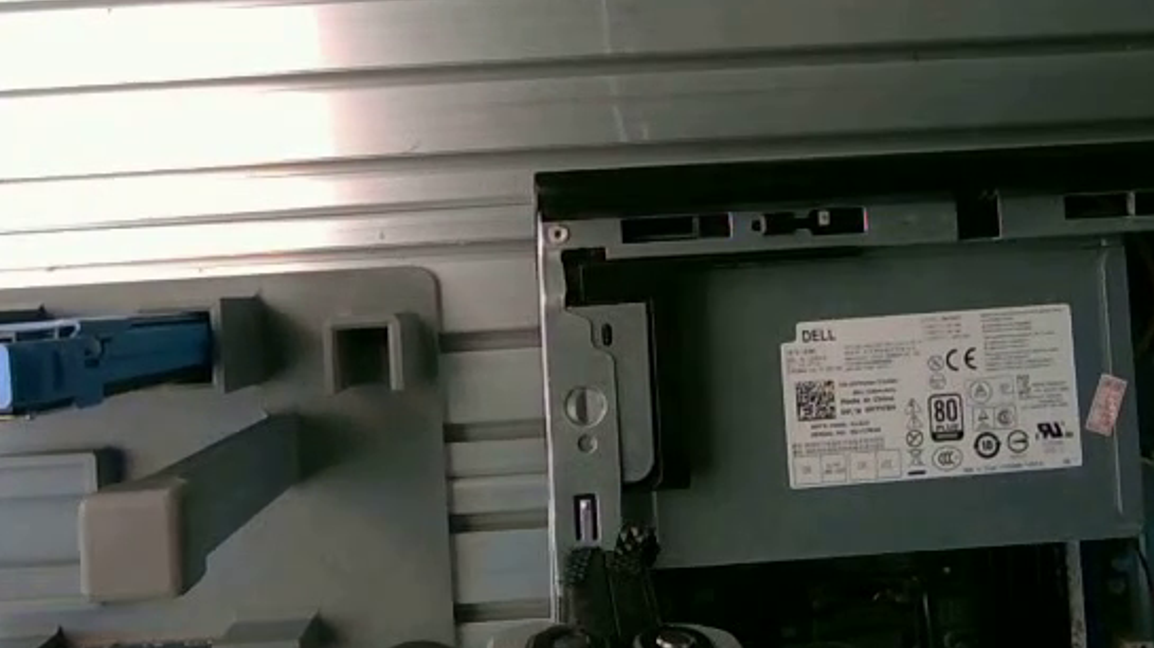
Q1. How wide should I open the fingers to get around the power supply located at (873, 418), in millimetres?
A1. Around 108 millimetres across.

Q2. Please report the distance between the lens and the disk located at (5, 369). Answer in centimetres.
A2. 20.3 centimetres from the camera.

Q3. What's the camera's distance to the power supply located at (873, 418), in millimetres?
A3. 215 millimetres or so.

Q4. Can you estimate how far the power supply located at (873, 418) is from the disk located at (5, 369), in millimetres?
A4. Approximately 217 millimetres.

